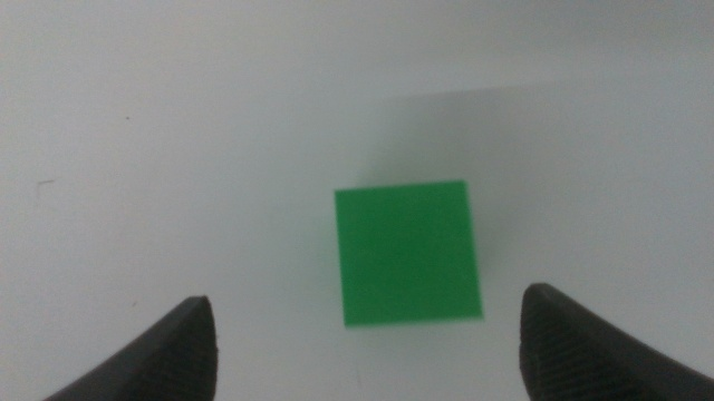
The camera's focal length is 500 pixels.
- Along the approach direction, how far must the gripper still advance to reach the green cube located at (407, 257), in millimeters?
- About 63 mm along the axis.
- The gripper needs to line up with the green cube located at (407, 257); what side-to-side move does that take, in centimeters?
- For the green cube located at (407, 257): 1.4 cm right.
